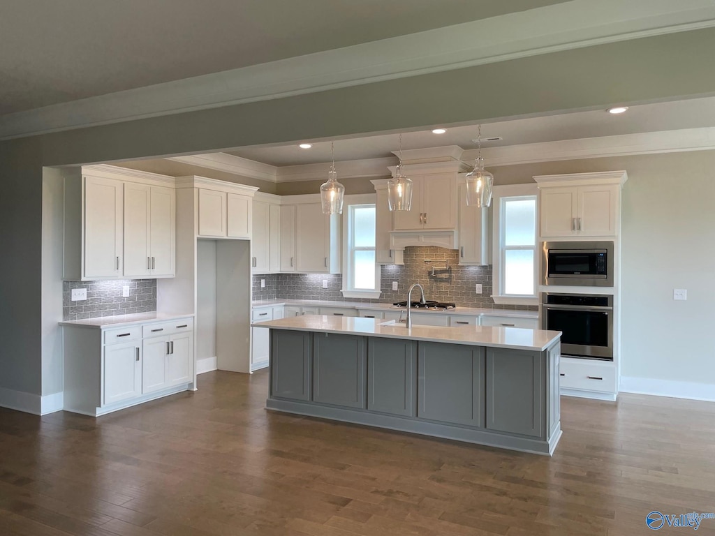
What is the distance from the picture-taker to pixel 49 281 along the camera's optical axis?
16.2ft

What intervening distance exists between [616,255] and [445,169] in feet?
6.99

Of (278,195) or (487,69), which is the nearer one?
(487,69)

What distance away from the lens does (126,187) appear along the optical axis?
5332 millimetres

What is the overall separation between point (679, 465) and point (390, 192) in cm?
298

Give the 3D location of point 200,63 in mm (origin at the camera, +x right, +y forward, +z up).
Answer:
(-1067, 3504, 1390)

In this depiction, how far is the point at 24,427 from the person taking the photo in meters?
4.56

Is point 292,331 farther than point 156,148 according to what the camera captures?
Yes

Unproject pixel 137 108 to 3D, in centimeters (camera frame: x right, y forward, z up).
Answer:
(-176, 414, 128)

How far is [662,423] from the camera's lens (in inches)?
185

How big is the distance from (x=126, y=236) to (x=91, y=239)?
42cm

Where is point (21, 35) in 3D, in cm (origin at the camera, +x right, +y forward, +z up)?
(-204, 312, 141)

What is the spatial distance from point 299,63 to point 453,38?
3.39 ft

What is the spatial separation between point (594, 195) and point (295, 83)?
11.8 ft

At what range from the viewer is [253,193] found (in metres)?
6.79

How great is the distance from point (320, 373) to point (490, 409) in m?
1.62

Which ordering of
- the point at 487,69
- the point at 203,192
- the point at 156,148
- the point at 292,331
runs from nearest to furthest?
the point at 487,69, the point at 156,148, the point at 292,331, the point at 203,192

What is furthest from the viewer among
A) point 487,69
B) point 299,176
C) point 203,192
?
point 299,176

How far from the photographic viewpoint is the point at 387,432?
4.50 m

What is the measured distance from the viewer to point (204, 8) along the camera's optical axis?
2.75 metres

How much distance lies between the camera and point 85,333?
4941 mm

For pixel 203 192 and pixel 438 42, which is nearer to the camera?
pixel 438 42

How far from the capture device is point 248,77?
3576 mm
